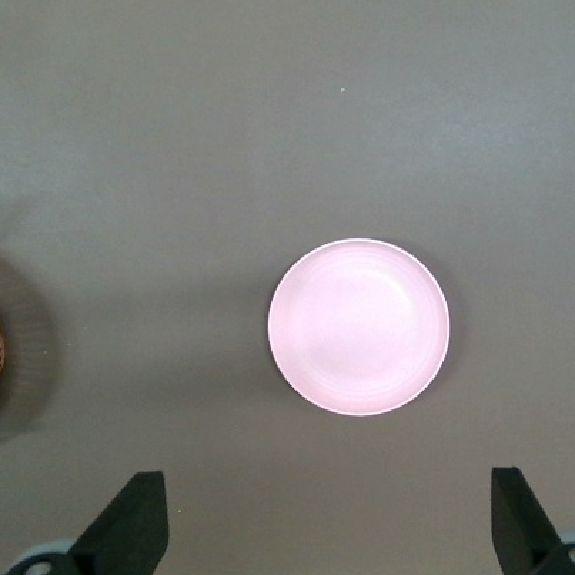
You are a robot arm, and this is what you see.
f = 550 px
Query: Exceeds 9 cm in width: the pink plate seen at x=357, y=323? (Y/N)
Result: Y
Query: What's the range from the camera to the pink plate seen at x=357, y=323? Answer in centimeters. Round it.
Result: Its depth is about 62 cm.
